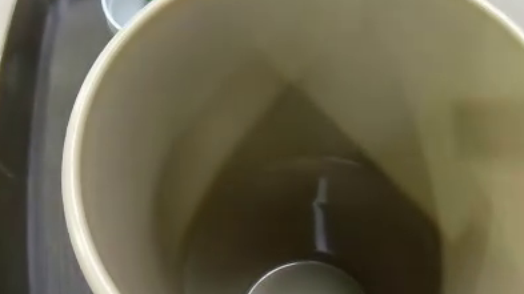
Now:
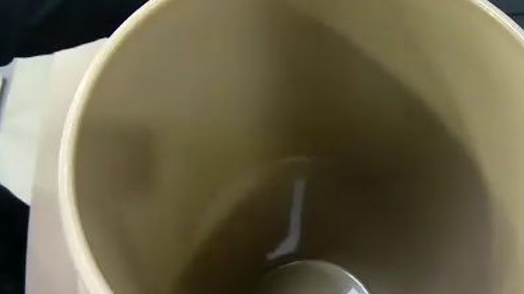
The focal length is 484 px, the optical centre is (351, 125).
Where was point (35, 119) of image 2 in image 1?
out of view
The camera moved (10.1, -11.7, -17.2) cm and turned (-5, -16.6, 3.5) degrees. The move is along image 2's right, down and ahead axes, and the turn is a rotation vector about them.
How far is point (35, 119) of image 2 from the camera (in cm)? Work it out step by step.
Match in image 1: out of view, so can't triangulate
Estimated depth: about 169.4 cm
